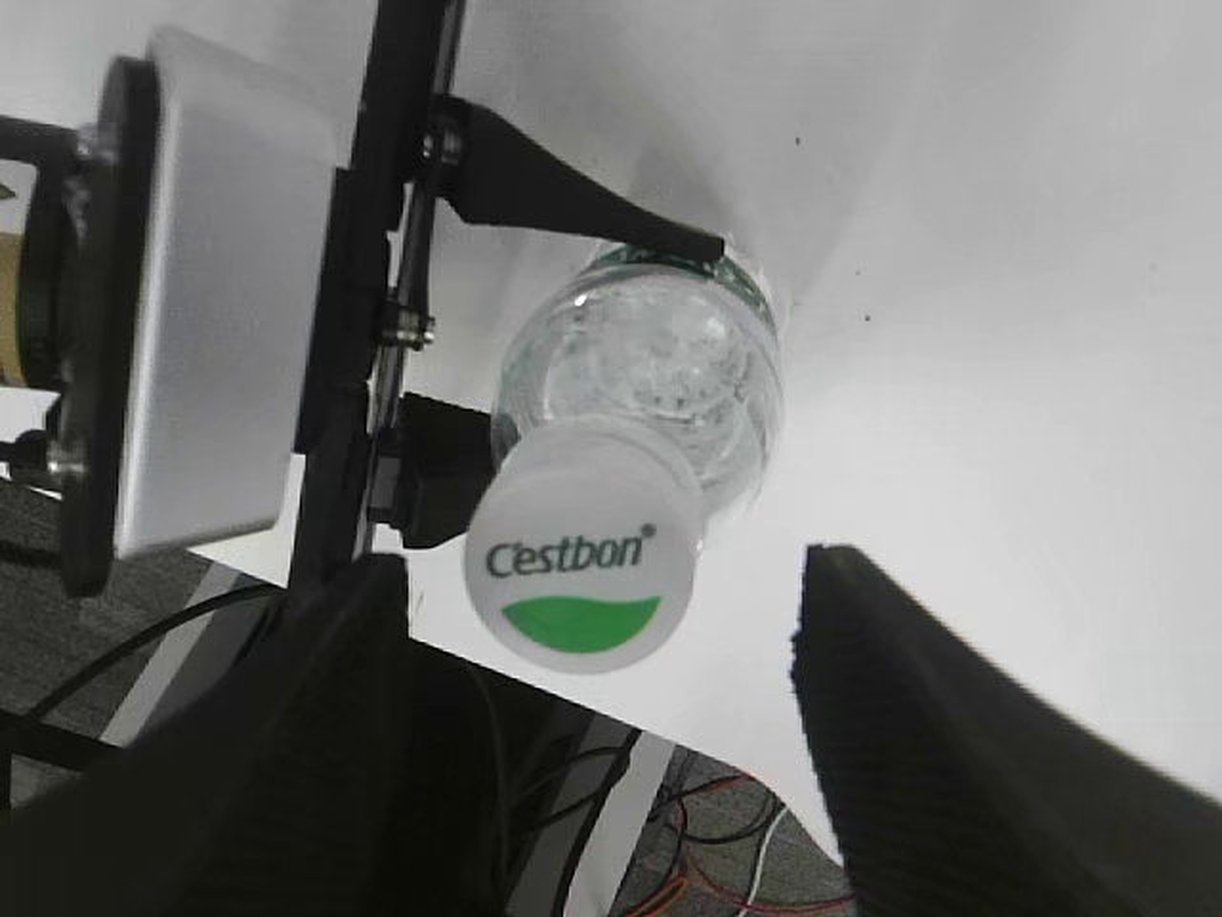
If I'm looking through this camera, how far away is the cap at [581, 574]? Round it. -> 0.12 m
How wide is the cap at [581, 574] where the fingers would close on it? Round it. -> 0.03 m
